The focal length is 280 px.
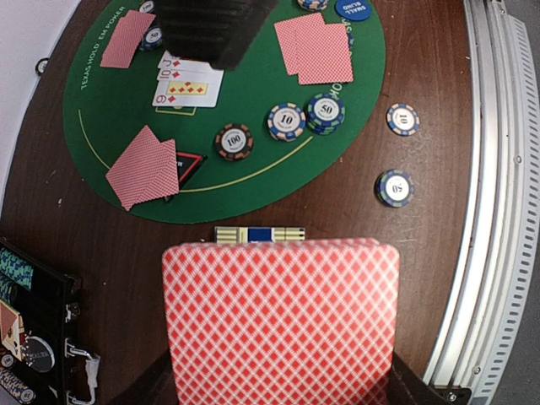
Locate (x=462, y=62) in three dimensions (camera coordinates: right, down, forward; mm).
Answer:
(253, -202, 294)

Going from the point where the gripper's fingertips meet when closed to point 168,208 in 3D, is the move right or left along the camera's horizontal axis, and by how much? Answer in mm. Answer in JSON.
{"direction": "left", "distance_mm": 126}

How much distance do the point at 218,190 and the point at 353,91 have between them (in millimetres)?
192

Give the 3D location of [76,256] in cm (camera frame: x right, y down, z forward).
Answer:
(-27.5, 6.3, 31.9)

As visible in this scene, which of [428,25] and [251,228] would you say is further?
[428,25]

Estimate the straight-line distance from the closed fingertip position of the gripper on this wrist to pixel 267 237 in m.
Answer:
0.189

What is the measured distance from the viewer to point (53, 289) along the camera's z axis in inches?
11.56

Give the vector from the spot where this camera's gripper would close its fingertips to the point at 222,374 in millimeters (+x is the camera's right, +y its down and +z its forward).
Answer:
(-16, -8, -24)

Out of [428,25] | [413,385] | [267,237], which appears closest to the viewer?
[413,385]

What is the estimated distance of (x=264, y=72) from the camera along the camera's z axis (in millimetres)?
312

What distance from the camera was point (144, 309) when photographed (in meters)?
0.305

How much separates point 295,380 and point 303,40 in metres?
0.354

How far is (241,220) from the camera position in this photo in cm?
30.2

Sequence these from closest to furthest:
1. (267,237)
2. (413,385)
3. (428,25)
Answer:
1. (413,385)
2. (267,237)
3. (428,25)

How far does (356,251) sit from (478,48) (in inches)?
16.88

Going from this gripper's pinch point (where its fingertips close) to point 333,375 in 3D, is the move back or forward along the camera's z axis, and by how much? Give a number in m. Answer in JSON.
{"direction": "back", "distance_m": 0.024}

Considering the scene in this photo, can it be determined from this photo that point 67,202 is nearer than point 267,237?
No

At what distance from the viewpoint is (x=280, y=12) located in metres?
0.318

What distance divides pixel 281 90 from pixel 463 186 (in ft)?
0.794

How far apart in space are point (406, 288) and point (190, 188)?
0.868 ft

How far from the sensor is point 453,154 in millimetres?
287

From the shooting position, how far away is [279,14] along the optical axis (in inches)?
12.52

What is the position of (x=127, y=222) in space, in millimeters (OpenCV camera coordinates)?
(-183, 14, 314)

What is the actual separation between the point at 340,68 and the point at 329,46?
35mm

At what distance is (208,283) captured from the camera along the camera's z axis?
0.230 feet

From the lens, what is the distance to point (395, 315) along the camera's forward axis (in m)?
0.070

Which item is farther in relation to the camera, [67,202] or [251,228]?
[67,202]
